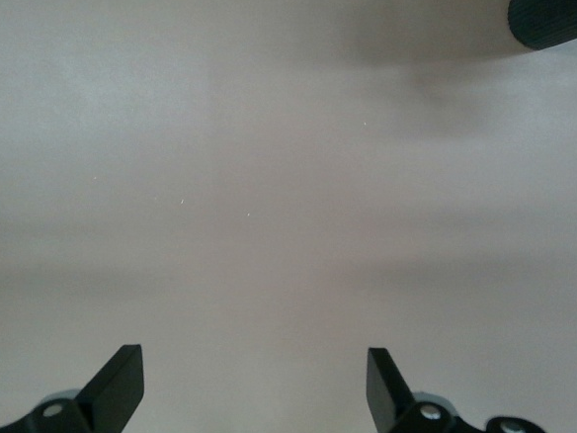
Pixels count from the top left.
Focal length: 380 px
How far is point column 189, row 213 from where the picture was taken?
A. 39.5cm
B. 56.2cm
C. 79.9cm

B.

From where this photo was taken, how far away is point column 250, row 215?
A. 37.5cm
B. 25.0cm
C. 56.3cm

C.

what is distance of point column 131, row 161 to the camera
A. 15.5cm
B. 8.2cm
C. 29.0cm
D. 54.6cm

D.

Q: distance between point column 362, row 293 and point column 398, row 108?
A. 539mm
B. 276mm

B.

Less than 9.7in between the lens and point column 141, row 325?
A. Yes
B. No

B.

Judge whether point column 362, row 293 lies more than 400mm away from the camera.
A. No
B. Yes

B.

